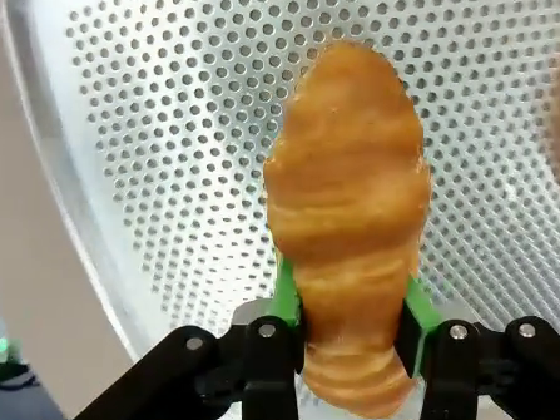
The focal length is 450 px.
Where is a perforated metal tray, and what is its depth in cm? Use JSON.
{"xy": [160, 40], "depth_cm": 18.4}
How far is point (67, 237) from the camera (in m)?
0.215
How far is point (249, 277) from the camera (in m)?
0.226
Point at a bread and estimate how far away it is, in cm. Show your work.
Pixel: (347, 174)
Edge pixels: (271, 229), (421, 229)
Apparent span = 421 - 271 = 150 px
Physical span ~ 4.1 cm
Distance from the camera = focal length * physical span / apparent span = 450 * 4.1 / 150 = 12.3 cm
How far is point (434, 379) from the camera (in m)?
0.085
